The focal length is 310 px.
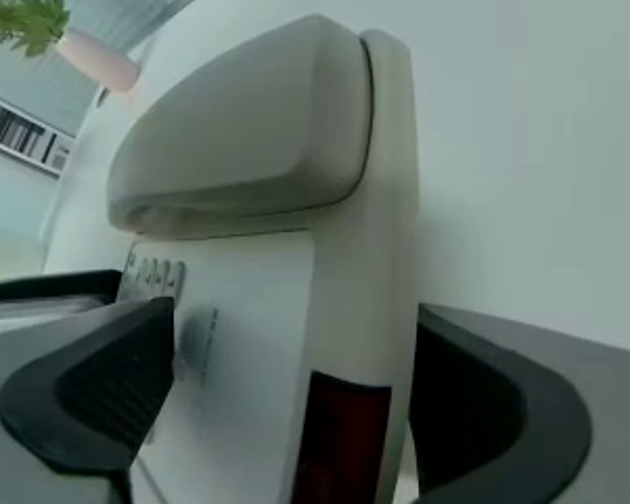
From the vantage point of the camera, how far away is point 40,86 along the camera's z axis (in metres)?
0.595

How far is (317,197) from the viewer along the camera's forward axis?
76 mm

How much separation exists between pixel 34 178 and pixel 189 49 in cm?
182.7

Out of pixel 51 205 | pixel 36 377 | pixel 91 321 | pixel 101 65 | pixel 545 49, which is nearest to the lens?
pixel 36 377

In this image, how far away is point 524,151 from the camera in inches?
4.59

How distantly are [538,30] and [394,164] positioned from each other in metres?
0.131

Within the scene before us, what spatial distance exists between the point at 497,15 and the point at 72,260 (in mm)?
484

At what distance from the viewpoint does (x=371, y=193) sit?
0.240ft

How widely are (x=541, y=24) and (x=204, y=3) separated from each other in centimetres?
39.5

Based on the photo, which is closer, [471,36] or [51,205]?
[471,36]

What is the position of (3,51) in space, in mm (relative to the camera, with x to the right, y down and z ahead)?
(-778, -429, 447)

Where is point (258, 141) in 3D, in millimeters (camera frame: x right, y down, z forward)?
(-13, -26, 70)

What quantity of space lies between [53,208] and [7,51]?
488 mm

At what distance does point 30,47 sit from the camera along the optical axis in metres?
0.258

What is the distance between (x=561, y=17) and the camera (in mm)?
103

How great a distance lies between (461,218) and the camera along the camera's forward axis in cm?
13.0

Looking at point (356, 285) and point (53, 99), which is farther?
point (53, 99)

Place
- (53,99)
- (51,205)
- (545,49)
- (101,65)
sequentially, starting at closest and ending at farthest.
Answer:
(545,49) → (101,65) → (51,205) → (53,99)

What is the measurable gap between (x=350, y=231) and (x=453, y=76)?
0.115 m

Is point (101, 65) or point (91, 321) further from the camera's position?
point (101, 65)

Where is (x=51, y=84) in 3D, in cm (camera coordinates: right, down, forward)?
(-71.4, -39.8, 59.1)

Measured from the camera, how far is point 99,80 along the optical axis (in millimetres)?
341

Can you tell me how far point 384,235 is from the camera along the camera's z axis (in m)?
0.076
